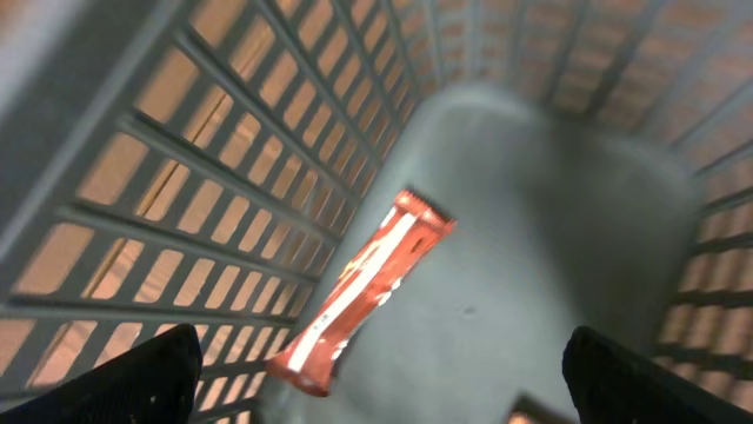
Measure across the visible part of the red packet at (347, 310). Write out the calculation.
Physical size ≈ 17.2 cm
Edge pixels: (293, 384), (428, 204)
Size in the image = √((428 - 293)² + (384 - 204)²) = 225 px
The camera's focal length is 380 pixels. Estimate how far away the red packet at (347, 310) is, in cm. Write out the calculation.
Depth = focal length · physical size / size in the image = 380 · 17.2 / 225 = 29.0 cm
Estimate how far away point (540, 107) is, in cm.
30.7
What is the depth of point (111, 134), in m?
0.13
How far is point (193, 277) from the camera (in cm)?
18.9
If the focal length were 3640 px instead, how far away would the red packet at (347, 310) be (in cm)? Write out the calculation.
Depth = focal length · physical size / size in the image = 3640 · 17.2 / 225 = 278.3 cm
